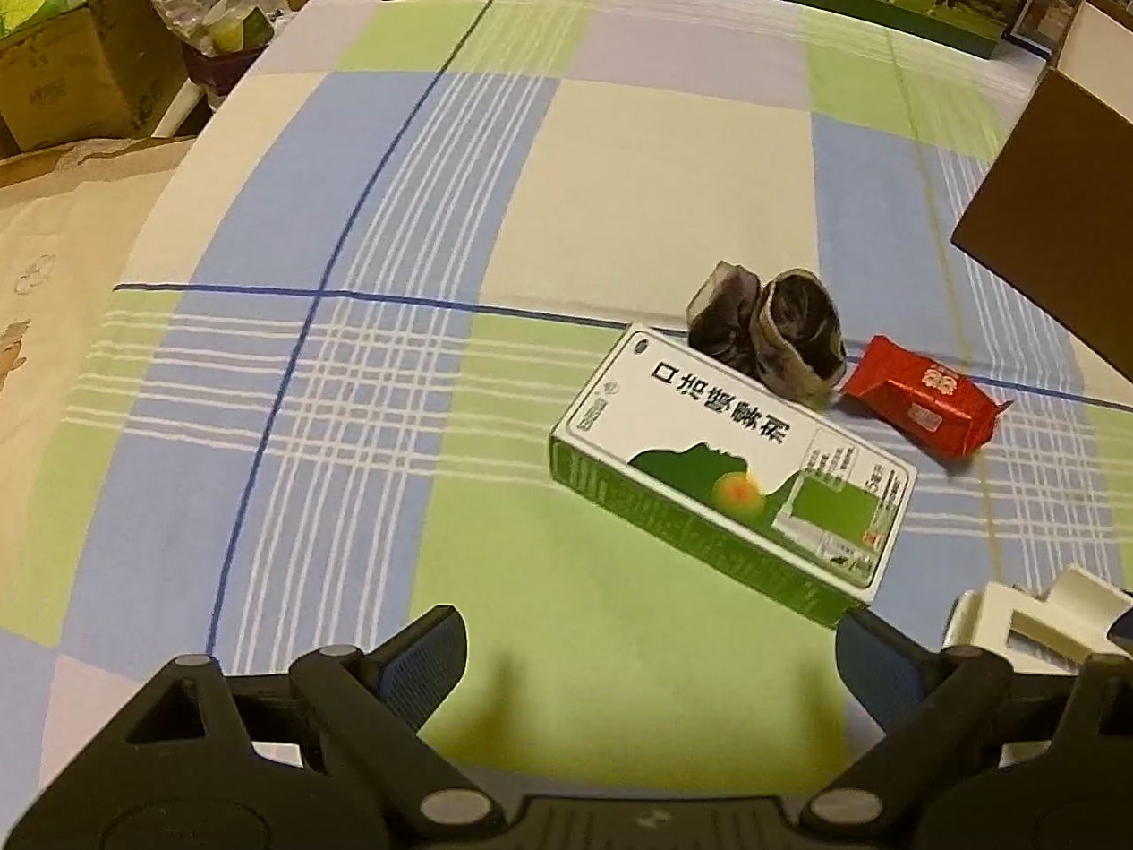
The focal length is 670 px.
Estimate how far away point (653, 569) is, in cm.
22.4
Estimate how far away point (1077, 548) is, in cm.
24.8
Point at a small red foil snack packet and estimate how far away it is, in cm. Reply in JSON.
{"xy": [931, 401], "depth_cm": 24.1}
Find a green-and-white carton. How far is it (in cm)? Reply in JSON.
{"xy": [672, 442], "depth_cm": 21.3}
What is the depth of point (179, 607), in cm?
19.2
